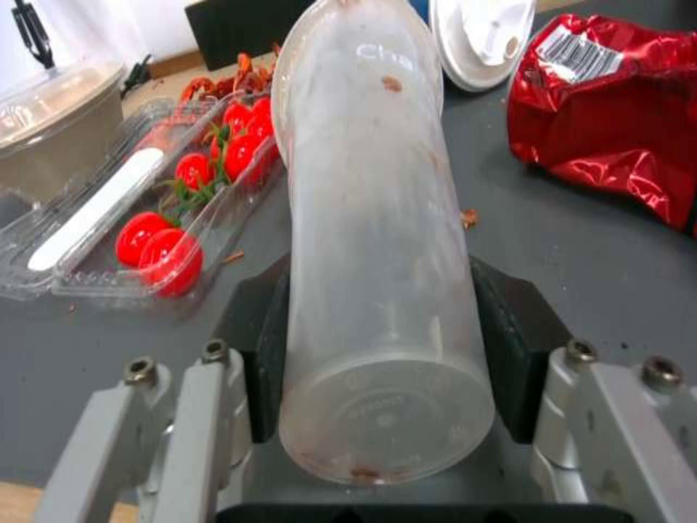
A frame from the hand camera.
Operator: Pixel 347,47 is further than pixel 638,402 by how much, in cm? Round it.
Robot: 7 cm
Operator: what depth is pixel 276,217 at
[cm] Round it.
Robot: 24 cm
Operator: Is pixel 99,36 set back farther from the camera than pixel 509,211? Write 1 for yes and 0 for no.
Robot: 1
